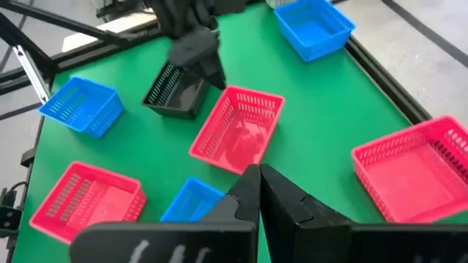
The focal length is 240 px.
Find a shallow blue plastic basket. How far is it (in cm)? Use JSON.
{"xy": [85, 107], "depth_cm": 56.4}
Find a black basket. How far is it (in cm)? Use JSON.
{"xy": [174, 97], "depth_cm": 53.0}
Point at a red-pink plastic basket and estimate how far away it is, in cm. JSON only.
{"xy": [412, 164], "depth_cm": 35.4}
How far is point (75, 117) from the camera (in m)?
0.552
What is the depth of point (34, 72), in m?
0.599
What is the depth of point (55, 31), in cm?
253.8
